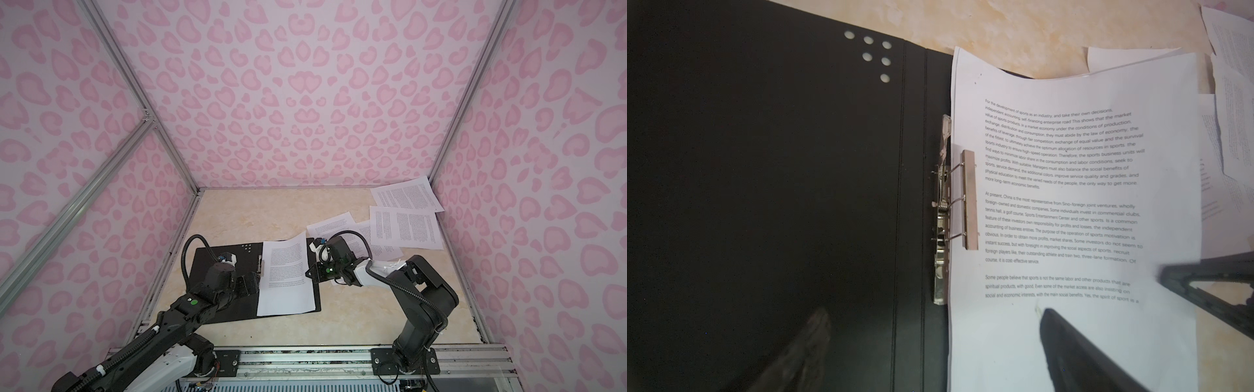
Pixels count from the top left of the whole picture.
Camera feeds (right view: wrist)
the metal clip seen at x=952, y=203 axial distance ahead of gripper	8 cm
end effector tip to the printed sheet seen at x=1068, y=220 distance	18 cm
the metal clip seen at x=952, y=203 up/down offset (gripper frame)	up 1 cm
